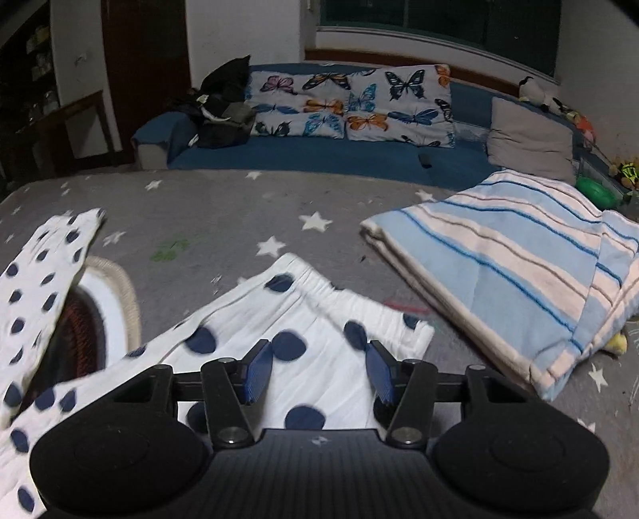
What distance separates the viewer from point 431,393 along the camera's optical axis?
75 mm

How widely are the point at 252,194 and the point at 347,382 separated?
0.222 meters

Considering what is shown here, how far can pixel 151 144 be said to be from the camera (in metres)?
1.108

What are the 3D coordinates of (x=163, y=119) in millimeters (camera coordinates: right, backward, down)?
(-738, -1137, -746)

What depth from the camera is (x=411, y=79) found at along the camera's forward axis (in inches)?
50.31

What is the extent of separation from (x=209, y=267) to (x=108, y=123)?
110.43 inches

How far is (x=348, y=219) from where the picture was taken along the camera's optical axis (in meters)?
0.268

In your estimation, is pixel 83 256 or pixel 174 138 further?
pixel 174 138

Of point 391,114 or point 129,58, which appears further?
point 129,58

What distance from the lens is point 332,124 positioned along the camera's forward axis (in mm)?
1383

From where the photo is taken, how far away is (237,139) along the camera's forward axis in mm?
1290

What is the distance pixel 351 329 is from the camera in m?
0.173

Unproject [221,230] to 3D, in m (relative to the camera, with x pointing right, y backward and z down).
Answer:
(-0.086, -0.254, -0.040)

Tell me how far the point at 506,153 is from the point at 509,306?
1.618 meters

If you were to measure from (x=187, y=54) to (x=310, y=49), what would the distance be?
0.865 m

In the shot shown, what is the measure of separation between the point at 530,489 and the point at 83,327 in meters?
0.260

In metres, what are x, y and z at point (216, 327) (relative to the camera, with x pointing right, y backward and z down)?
(-0.062, -0.174, 0.032)

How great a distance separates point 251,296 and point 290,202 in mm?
129

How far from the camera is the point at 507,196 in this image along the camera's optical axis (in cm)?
21.8

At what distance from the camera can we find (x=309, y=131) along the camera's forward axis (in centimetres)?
136.8

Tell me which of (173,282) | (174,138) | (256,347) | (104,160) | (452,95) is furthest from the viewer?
(104,160)

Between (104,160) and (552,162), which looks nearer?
(552,162)

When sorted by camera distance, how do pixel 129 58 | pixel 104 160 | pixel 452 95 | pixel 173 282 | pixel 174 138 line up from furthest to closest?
pixel 104 160, pixel 129 58, pixel 452 95, pixel 174 138, pixel 173 282
